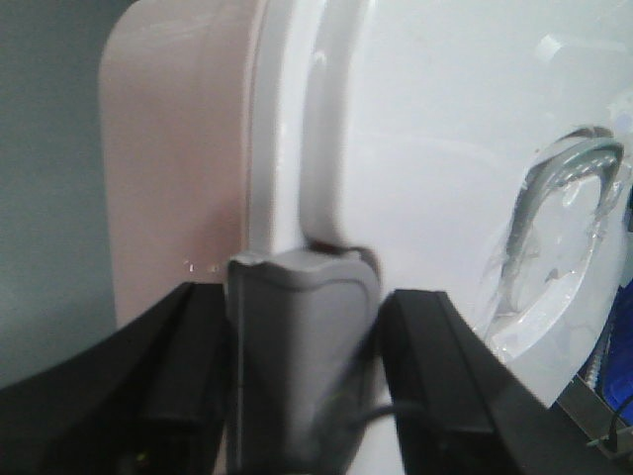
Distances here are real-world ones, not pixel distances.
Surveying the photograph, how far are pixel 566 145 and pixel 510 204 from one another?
39mm

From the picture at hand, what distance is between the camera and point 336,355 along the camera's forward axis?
10.0cm

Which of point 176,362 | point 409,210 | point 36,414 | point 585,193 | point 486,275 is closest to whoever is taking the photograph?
point 36,414

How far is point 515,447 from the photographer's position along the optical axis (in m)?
0.061

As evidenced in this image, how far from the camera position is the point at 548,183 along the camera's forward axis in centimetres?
17.9

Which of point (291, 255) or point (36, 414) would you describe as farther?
point (291, 255)

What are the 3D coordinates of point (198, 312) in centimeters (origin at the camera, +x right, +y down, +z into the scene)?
(-2.1, 2.0, 10.0)

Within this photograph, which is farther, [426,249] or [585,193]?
[585,193]

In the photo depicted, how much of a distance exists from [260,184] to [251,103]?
16mm

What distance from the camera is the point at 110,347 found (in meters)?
0.083

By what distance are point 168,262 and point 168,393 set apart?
0.058 meters

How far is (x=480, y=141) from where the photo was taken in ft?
0.443

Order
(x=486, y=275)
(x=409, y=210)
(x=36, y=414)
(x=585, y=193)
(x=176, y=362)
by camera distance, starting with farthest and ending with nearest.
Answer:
(x=585, y=193) → (x=486, y=275) → (x=409, y=210) → (x=176, y=362) → (x=36, y=414)

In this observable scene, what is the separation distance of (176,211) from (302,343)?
0.164ft

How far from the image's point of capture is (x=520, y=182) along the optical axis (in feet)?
0.547

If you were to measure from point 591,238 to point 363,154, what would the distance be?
22.4 cm

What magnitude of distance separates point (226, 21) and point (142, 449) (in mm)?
80

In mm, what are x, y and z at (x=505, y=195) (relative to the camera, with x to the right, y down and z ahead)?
(67, -7, 161)

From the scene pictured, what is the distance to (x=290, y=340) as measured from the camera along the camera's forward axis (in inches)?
3.69

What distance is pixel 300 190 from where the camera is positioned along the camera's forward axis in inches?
4.02

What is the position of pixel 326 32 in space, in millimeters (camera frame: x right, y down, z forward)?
(5, -35, 94)

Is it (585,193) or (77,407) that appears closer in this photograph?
(77,407)

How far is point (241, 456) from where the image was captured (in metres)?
0.107
